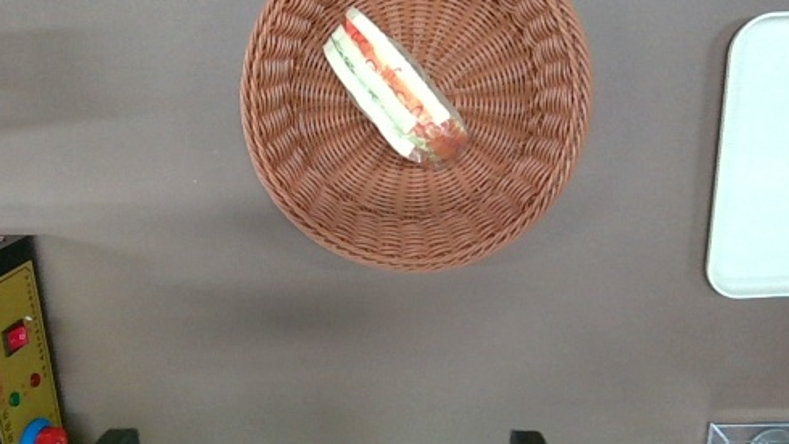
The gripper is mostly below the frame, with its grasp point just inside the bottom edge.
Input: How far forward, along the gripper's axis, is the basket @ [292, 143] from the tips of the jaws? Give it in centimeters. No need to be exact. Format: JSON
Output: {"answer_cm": 42}
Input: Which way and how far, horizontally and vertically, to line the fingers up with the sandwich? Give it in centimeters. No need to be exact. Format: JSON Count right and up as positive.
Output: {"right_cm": 3, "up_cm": 11}
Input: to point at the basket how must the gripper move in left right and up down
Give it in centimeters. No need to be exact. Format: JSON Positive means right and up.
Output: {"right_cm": -6, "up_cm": 7}
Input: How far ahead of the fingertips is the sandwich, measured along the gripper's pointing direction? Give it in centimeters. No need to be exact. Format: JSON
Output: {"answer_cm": 34}
